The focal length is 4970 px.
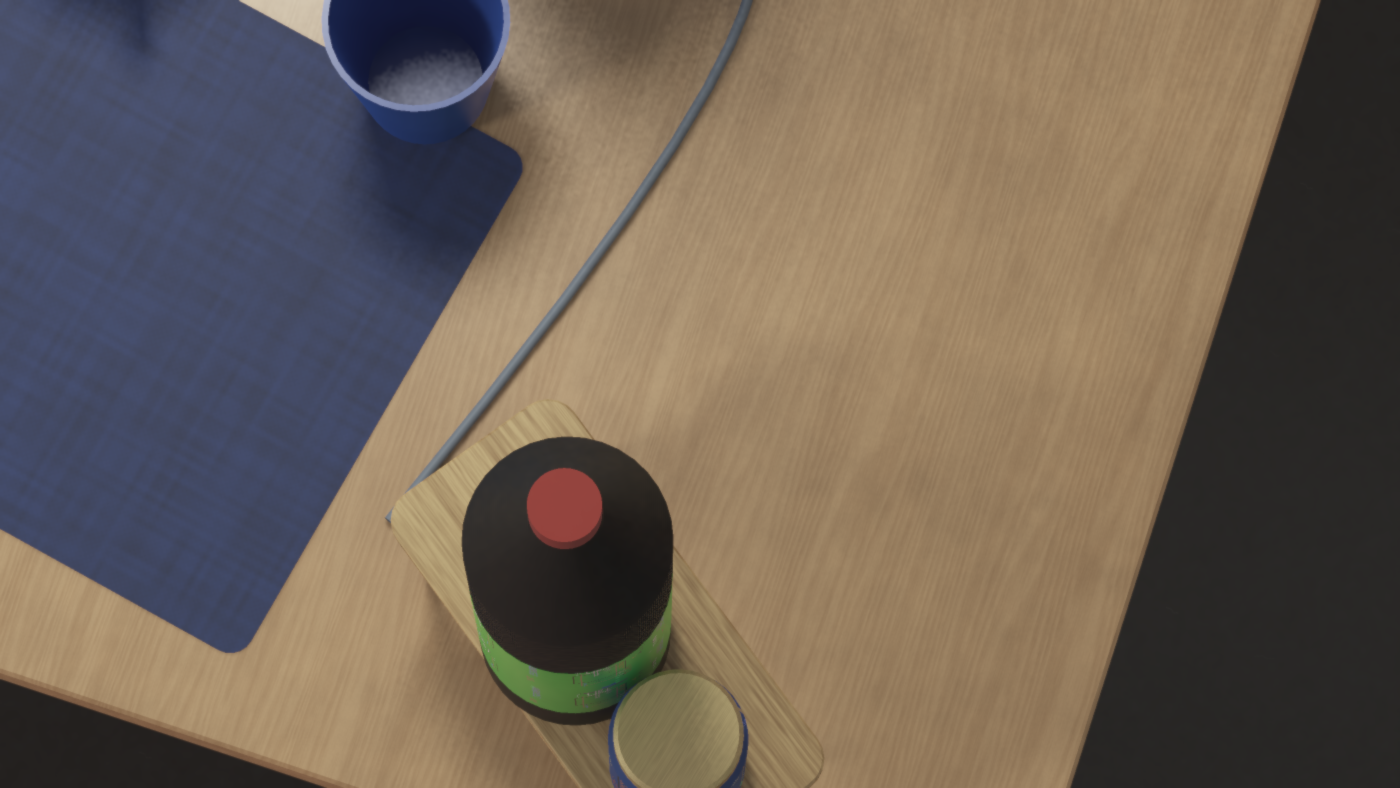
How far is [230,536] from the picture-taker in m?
2.382

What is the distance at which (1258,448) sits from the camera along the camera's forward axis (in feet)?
10.974

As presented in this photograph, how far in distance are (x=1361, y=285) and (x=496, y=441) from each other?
1.200m

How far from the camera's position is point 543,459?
2.039 meters

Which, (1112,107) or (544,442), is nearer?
(544,442)

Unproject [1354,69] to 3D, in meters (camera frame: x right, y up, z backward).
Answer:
(0.448, 0.222, -3.401)

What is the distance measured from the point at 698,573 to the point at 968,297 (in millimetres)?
189

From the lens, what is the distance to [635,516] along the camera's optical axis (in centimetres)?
203.1

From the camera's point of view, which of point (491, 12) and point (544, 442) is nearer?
point (544, 442)

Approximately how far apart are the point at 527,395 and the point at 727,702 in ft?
0.904

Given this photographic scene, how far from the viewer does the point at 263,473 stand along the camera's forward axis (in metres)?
2.389

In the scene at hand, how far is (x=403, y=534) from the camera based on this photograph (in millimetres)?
2294

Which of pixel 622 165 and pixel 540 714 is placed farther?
pixel 622 165

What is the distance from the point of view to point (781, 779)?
2.272 m

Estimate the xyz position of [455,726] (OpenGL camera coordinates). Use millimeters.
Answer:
(-116, -158, -2365)

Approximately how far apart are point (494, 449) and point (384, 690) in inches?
5.67

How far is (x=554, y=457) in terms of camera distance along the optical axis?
6.688ft
